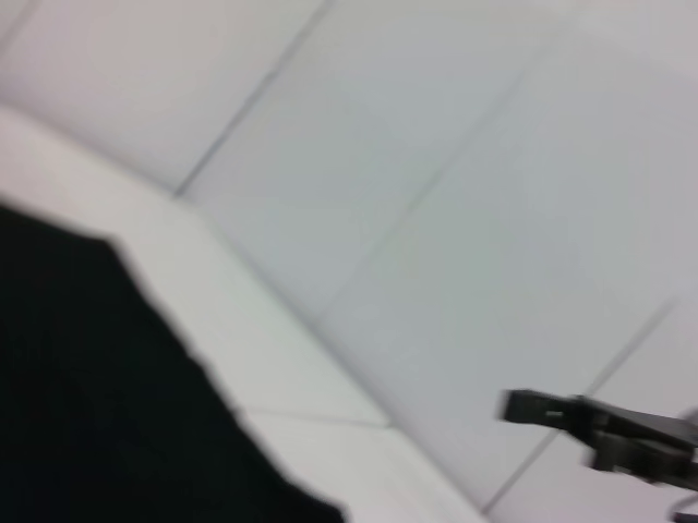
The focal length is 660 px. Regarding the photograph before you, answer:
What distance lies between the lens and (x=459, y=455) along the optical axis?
0.930 meters

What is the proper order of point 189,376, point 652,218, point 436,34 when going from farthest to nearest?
point 436,34, point 652,218, point 189,376

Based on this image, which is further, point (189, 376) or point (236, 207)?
point (236, 207)

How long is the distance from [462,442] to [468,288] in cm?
22.0

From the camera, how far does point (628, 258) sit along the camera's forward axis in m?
0.894

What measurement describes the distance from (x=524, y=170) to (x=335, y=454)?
0.520 m

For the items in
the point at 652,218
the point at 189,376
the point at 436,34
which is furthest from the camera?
the point at 436,34

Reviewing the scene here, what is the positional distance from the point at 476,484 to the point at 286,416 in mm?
354

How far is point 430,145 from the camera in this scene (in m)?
1.054

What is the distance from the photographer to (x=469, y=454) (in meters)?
0.924

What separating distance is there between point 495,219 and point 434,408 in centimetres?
29.0

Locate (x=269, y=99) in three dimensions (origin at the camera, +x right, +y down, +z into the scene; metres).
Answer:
(-0.130, -0.301, 1.206)

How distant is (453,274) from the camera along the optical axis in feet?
3.257

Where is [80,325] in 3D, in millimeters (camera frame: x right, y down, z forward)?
(-211, 48, 540)

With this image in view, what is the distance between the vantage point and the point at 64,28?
0.929 meters

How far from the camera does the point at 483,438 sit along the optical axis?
922mm

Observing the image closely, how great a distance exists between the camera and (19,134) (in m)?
0.855

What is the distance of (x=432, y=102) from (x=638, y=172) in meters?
0.330

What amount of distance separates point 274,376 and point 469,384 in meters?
0.317

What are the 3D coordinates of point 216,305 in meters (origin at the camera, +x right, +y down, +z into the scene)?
(-0.158, 0.051, 0.838)

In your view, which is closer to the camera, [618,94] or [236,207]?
[618,94]

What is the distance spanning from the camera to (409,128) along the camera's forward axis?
1.076 metres

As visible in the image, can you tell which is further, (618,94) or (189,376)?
(618,94)
